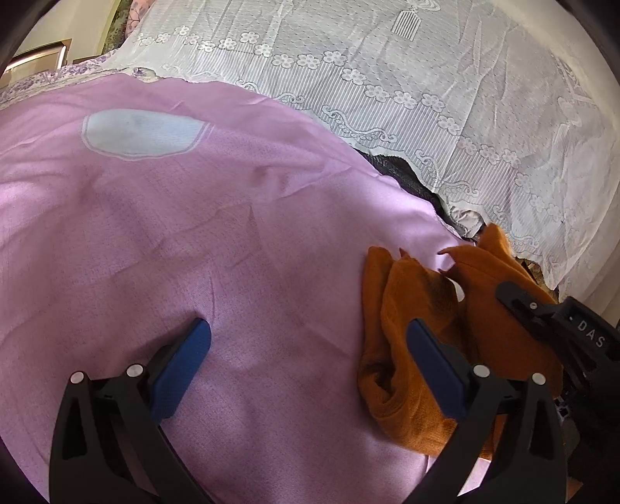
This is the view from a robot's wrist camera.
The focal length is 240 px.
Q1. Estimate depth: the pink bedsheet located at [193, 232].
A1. Estimated at 13.1 cm.

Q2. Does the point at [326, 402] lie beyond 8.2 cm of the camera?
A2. Yes.

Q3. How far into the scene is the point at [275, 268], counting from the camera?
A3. Estimated at 15.1 cm.

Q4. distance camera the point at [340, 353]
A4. Roughly 14.6 cm.

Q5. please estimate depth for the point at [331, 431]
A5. Maybe 10.4 cm.

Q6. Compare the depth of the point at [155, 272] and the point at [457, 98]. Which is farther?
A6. The point at [457, 98] is more distant.

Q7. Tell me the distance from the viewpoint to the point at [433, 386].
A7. Its depth is about 7.4 cm.

